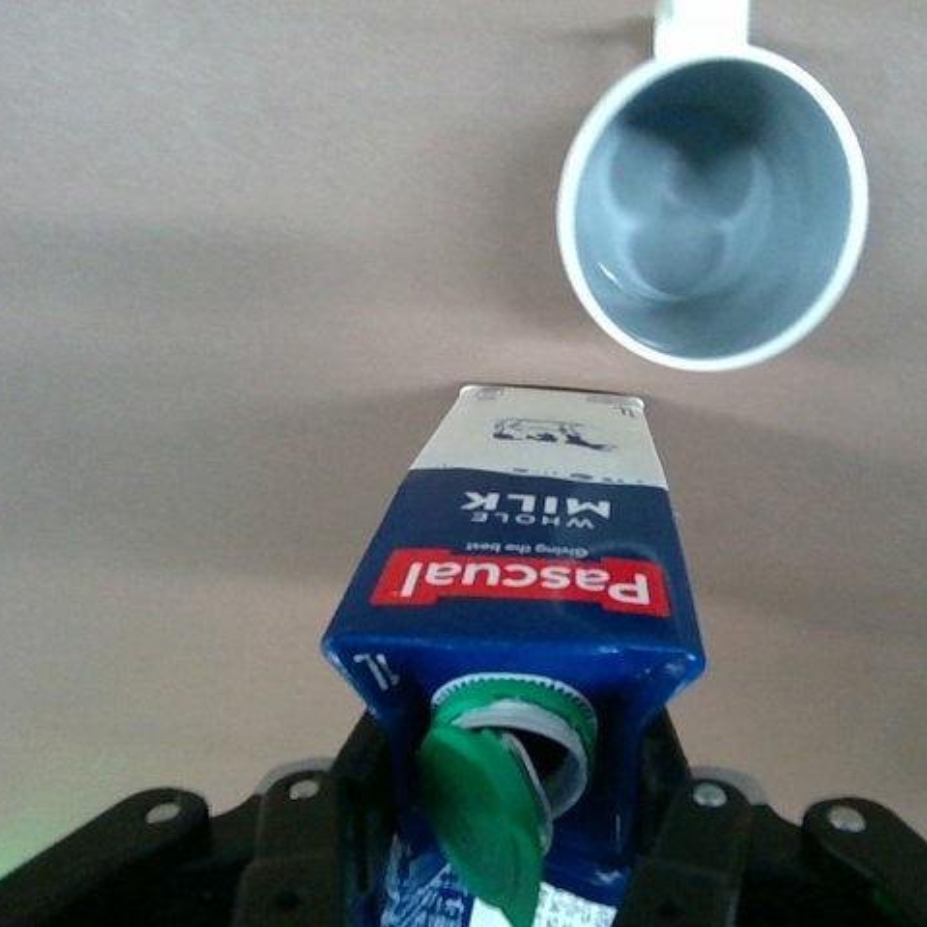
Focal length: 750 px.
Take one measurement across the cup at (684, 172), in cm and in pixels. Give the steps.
Actual size ~ 8.0 cm
Edge pixels: (590, 115), (852, 274)
Size in pixels = sqrt((852 - 590)**2 + (274 - 115)**2) = 306 px
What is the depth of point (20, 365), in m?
0.315
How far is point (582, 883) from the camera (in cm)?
13.9
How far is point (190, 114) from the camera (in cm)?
27.7
